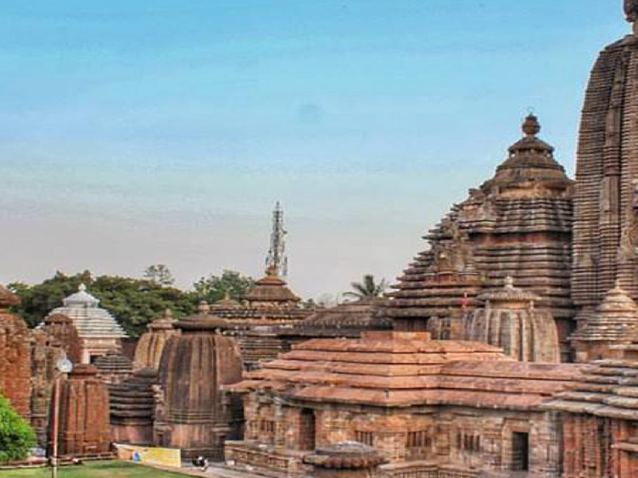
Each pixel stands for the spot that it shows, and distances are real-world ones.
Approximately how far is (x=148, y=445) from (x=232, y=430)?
121 inches

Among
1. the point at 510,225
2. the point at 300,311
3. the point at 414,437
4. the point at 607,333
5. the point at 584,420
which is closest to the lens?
the point at 584,420

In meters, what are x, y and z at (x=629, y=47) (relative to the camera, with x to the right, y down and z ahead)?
(9.89, -6.09, 39.09)

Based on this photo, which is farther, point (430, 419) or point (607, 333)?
point (607, 333)

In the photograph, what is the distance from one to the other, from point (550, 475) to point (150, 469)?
39.1ft

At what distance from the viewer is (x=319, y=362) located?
32.0m

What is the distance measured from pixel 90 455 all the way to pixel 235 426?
424 cm

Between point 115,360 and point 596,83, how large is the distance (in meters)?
25.2

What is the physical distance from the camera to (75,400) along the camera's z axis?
35000 mm

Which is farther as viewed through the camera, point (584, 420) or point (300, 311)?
point (300, 311)

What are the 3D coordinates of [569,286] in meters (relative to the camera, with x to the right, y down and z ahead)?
(7.99, 1.53, 39.27)

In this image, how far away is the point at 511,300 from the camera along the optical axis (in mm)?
36538

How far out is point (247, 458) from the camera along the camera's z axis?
3271 centimetres

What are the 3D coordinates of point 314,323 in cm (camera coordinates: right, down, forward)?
(-17, 315, 4648)

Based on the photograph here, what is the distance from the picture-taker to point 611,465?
75.0 feet

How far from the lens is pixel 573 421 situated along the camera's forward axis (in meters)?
24.0

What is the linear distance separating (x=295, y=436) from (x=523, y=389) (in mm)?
6549

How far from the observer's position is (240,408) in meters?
36.8

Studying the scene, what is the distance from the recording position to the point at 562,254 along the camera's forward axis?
39.9 m

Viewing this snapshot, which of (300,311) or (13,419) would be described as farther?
(300,311)

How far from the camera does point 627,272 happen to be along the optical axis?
1441 inches

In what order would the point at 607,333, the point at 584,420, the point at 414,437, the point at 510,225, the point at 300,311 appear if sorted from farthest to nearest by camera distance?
1. the point at 300,311
2. the point at 510,225
3. the point at 607,333
4. the point at 414,437
5. the point at 584,420

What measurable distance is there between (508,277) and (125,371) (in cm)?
2141
